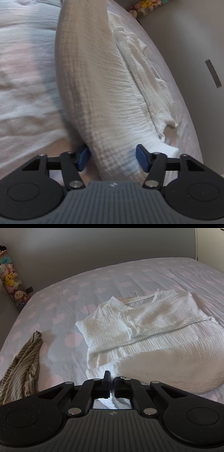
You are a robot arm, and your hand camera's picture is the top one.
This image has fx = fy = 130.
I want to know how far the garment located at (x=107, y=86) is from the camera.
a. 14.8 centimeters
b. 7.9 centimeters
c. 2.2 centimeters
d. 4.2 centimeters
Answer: a. 14.8 centimeters
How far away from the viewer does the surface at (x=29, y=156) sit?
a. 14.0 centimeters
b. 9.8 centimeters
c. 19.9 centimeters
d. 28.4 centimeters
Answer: b. 9.8 centimeters
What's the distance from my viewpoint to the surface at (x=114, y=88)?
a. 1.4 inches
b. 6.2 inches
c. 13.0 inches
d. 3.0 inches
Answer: b. 6.2 inches
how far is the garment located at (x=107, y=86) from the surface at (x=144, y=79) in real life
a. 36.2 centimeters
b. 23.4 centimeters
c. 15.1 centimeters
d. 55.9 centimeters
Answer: b. 23.4 centimeters
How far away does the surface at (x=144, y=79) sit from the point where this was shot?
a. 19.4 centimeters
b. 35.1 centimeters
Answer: b. 35.1 centimeters
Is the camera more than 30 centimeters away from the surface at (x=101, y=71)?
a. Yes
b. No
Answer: b. No
